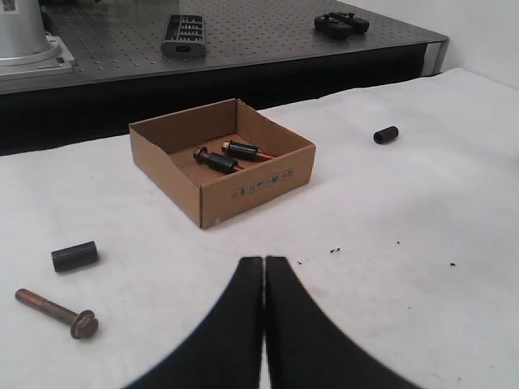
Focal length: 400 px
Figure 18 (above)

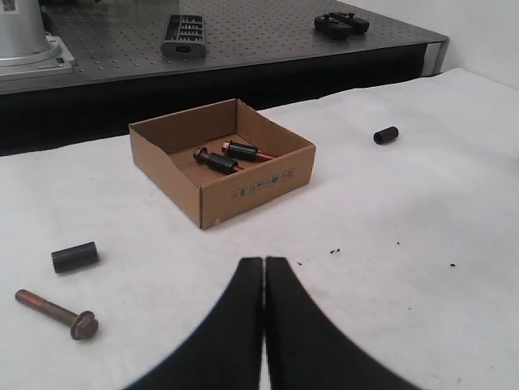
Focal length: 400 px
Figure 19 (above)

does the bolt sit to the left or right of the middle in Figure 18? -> left
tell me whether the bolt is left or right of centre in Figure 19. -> left
